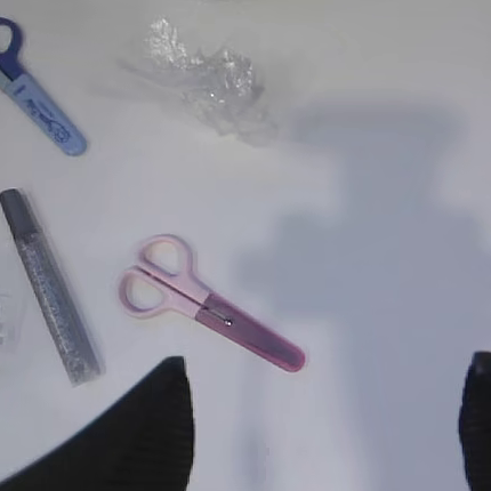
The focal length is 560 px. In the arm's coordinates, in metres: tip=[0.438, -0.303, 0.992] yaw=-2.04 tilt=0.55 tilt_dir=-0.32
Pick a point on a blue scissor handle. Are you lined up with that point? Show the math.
Blue scissor handle: at (5, 59)
Where the gripper would land: (349, 337)
Error right in the image ≈ -0.226 m
Error up in the image ≈ 0.184 m
Image right, in the arm's axes = (cos(yaw), sin(yaw)) = (cos(-2.04), sin(-2.04)) = (-0.452, -0.892)
Image up, in the arm's axes = (-sin(yaw), cos(yaw)) = (0.892, -0.452)
Move = error right × image right + error up × image up = -0.226 × (-0.452, -0.892) + 0.184 × (0.892, -0.452) = (0.266, 0.118) m
New position = tip + move = (0.438, -0.303) + (0.266, 0.118) = (0.704, -0.185) m
Distance to move = √(0.266² + 0.118²) = 0.291 m
Lined up (within 0.02 m)? 0.291 ≥ 0.02, so no
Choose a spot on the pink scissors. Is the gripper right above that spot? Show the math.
Pink scissors: at (185, 296)
Where the gripper would land: (349, 337)
Error right in the image ≈ -0.098 m
Error up in the image ≈ 0.025 m
Image right, in the arm's axes = (cos(yaw), sin(yaw)) = (cos(-2.04), sin(-2.04)) = (-0.452, -0.892)
Image up, in the arm's axes = (-sin(yaw), cos(yaw)) = (0.892, -0.452)
Move = error right × image right + error up × image up = -0.098 × (-0.452, -0.892) + 0.025 × (0.892, -0.452) = (0.067, 0.076) m
New position = tip + move = (0.438, -0.303) + (0.067, 0.076) = (0.505, -0.227) m
Distance to move = √(0.067² + 0.076²) = 0.101 m
Lined up (within 0.02 m)? 0.101 ≥ 0.02, so no
